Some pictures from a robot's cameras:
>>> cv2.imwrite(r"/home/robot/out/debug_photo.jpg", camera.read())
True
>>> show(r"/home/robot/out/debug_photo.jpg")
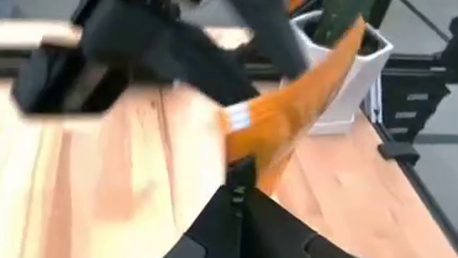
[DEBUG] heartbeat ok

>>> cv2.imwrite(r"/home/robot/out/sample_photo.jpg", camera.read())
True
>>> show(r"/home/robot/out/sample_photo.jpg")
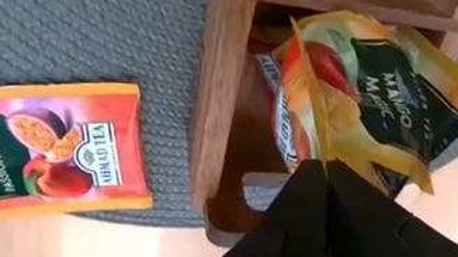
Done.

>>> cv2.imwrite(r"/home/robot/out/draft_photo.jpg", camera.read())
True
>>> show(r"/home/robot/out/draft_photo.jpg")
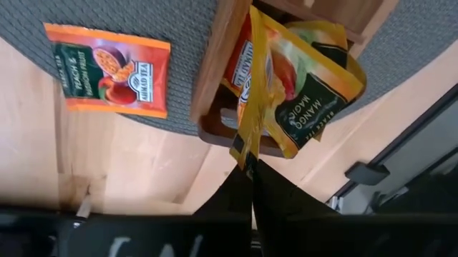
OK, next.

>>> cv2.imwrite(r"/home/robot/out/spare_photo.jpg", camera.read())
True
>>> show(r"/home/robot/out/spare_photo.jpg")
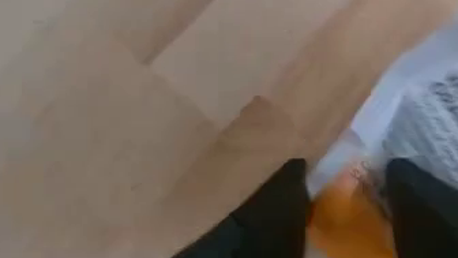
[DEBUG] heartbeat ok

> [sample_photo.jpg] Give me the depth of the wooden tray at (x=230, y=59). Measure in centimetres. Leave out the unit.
13.4
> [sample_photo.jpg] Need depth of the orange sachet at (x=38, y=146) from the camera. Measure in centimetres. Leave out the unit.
19.6
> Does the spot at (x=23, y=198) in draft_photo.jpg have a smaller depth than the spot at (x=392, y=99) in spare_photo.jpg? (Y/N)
N
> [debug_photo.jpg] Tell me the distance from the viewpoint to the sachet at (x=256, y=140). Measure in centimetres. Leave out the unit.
11.0
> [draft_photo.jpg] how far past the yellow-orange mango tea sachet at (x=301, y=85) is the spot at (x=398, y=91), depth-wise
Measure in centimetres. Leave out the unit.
10.5
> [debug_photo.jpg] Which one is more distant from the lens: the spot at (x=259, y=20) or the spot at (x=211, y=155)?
spot at (x=211, y=155)
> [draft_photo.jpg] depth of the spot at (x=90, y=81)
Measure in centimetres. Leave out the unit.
16.9
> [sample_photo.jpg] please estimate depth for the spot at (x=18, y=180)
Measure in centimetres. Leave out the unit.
20.5
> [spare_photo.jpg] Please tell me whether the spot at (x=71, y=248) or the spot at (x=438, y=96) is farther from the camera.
spot at (x=71, y=248)
